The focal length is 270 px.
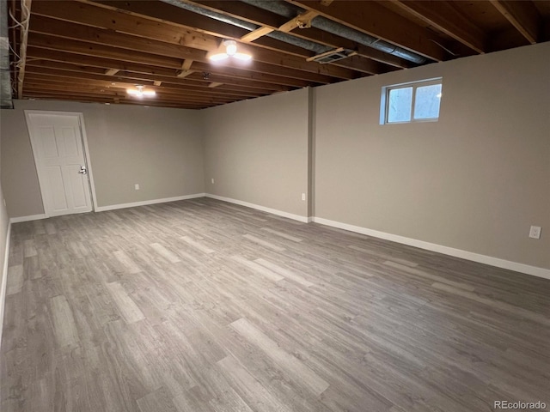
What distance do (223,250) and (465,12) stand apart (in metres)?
3.50

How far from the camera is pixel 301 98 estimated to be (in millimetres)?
4602

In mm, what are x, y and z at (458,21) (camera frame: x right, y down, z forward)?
(1531, -1545, 2254)

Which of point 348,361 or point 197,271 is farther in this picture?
point 197,271

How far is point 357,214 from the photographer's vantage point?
169 inches

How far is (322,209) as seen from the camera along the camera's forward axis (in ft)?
15.7

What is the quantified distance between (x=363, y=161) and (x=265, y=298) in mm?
2598

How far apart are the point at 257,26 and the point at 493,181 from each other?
2897mm

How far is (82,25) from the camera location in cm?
220

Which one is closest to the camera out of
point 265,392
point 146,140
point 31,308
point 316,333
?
point 265,392

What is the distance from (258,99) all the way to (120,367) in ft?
16.3

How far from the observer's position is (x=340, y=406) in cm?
144

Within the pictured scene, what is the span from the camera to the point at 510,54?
2.70 meters

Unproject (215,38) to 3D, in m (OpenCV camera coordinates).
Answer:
(-0.57, -1.62, 2.60)

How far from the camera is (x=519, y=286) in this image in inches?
103

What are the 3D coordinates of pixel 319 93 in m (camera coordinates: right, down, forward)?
(0.73, -1.86, 4.45)

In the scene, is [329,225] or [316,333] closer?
[316,333]

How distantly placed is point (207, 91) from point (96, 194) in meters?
3.52

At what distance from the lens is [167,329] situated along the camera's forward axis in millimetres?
2086

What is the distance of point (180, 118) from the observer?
6.89 meters

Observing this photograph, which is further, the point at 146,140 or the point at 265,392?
the point at 146,140

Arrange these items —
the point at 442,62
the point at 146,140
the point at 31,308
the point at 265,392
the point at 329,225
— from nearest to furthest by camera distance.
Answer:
the point at 265,392 < the point at 31,308 < the point at 442,62 < the point at 329,225 < the point at 146,140

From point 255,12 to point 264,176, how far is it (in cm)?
373
